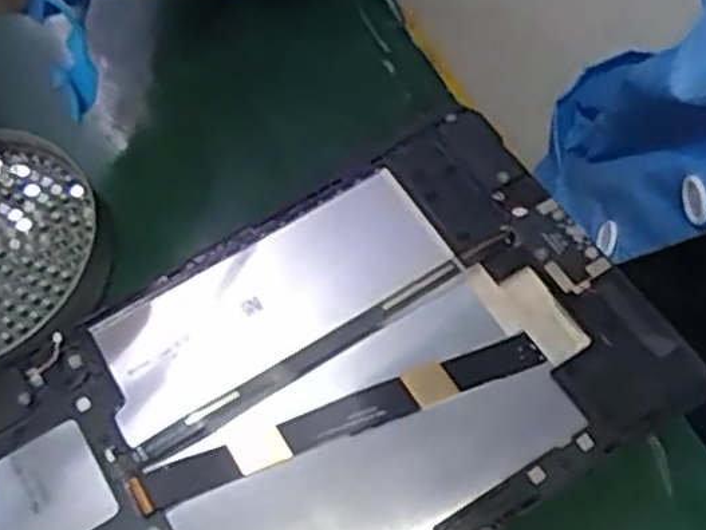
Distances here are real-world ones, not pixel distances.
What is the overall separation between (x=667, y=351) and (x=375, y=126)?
175 millimetres

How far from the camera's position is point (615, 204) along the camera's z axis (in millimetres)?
440

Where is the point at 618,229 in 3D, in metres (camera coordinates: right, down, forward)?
(0.133, -0.017, 0.433)

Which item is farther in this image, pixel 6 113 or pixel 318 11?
pixel 6 113

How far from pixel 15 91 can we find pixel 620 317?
0.35 meters

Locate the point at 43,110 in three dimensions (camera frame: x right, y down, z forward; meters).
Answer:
(-0.173, -0.085, 0.504)

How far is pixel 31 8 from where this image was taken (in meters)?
0.35

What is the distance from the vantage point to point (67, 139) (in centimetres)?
52.1

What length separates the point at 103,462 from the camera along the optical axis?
0.990ft

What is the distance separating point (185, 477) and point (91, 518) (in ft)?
0.11

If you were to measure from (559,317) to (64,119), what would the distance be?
33.3 cm

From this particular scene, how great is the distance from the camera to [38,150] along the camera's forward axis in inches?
15.51

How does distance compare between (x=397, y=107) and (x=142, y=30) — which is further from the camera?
(x=142, y=30)

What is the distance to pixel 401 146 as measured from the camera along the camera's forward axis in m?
0.35

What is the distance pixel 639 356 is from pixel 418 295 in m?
0.08

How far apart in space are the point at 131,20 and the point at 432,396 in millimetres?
269

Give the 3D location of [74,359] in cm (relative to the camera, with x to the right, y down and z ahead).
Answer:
(-10.2, 3.5, 32.0)

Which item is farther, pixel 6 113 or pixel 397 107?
pixel 6 113

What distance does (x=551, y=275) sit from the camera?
0.32m

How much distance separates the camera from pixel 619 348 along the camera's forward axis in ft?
0.98

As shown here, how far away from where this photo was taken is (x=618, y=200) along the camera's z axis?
0.44 metres
